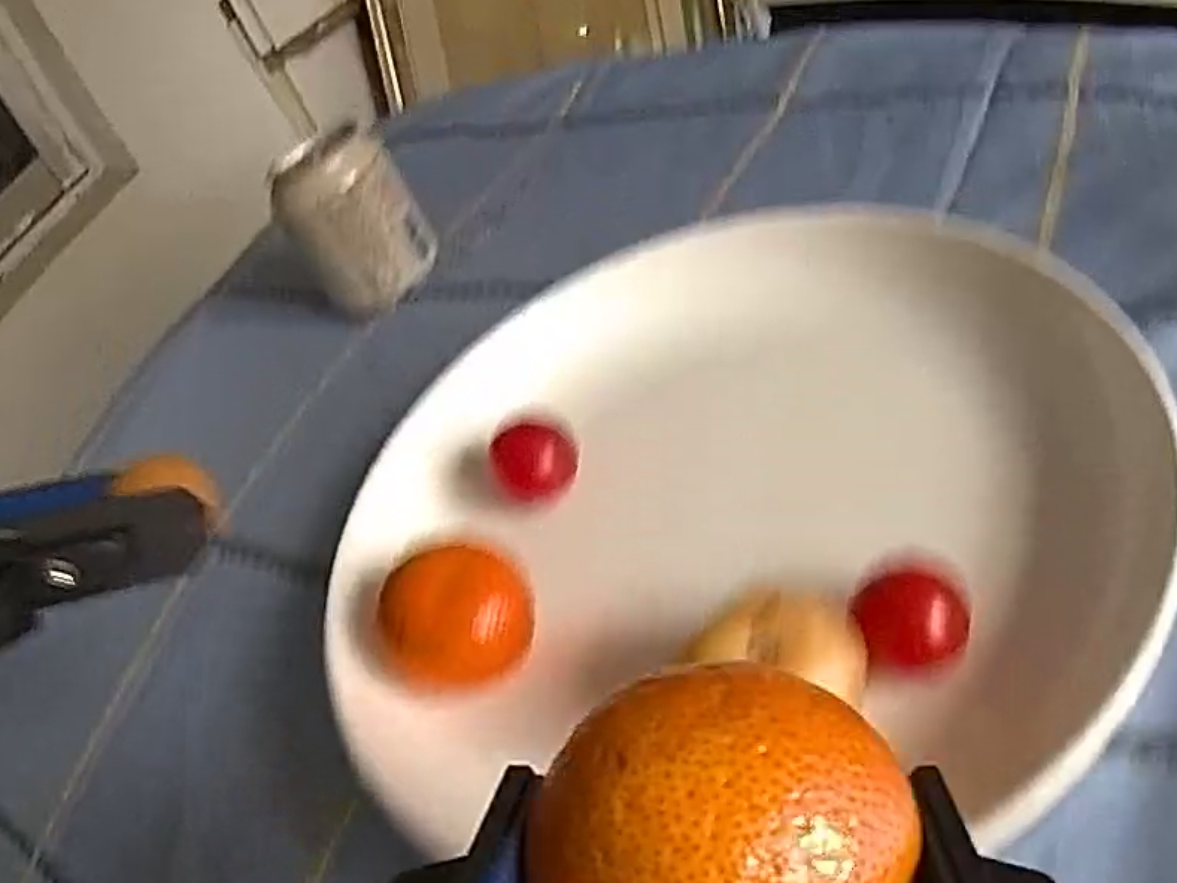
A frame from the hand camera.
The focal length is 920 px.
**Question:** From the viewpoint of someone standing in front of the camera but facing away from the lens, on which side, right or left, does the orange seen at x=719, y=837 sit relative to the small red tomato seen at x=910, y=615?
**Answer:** Left.

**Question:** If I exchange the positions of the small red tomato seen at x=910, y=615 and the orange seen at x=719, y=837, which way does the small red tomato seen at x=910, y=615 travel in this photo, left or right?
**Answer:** Left.

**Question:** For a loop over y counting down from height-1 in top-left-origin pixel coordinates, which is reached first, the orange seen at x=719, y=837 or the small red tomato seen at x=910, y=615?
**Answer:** The orange.

